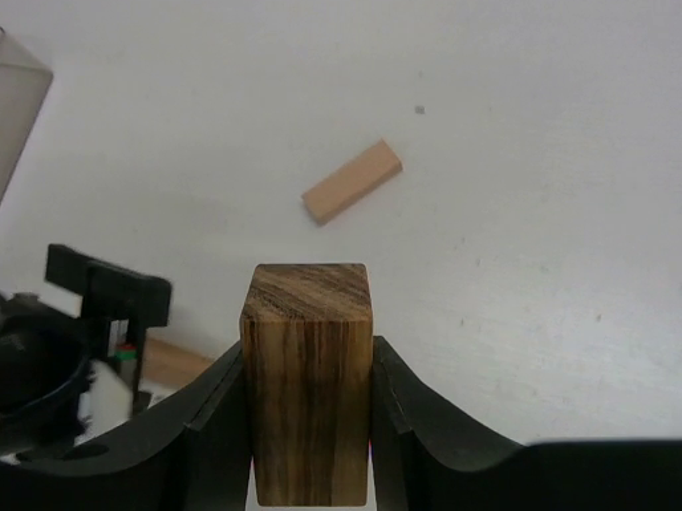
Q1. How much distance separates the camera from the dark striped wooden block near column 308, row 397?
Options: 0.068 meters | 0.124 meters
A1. 0.124 meters

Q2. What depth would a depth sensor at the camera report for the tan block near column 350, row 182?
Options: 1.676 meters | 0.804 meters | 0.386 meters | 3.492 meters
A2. 0.386 meters

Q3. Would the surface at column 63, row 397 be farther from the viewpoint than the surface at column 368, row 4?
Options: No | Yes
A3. No

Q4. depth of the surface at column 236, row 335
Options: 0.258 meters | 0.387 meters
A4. 0.387 meters

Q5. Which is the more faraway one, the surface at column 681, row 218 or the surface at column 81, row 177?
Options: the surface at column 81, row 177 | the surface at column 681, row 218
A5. the surface at column 81, row 177

